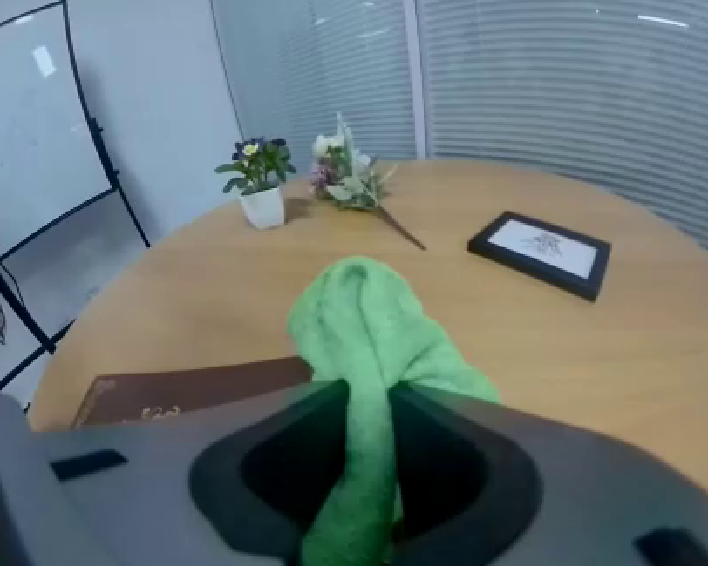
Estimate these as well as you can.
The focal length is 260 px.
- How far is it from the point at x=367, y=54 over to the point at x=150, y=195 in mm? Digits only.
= 1245
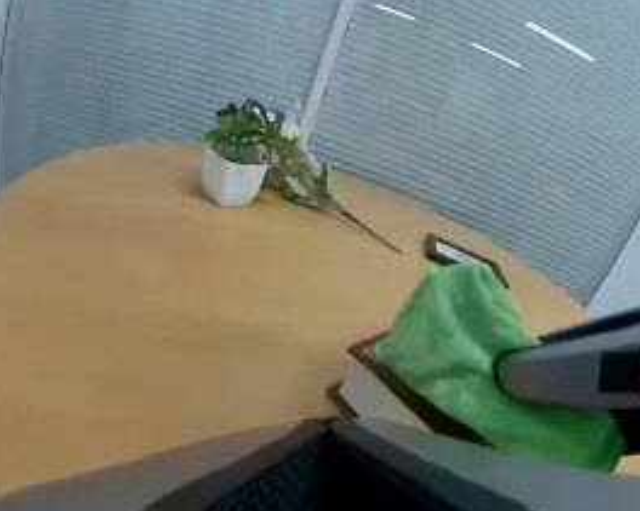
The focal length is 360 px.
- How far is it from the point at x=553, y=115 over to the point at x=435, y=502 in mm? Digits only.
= 1108
